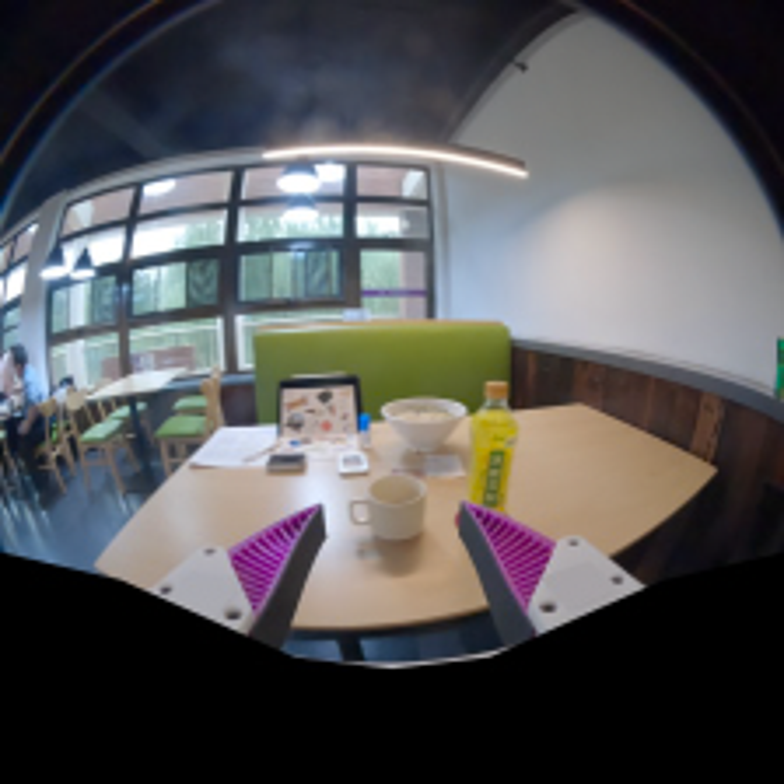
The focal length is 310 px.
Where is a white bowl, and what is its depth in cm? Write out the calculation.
Position in the image: (418, 435)
Opposite edges: (390, 425), (456, 425)
Size in pixels = 456 − 390 = 66 px
Actual size ≈ 15.0 cm
Depth = focal length × actual size / size in pixels = 310 × 15.0 / 66 = 70.5 cm
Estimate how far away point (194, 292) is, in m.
2.67
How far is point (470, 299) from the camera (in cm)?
273.5
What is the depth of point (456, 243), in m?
2.87
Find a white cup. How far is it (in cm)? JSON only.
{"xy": [397, 516], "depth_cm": 39.2}
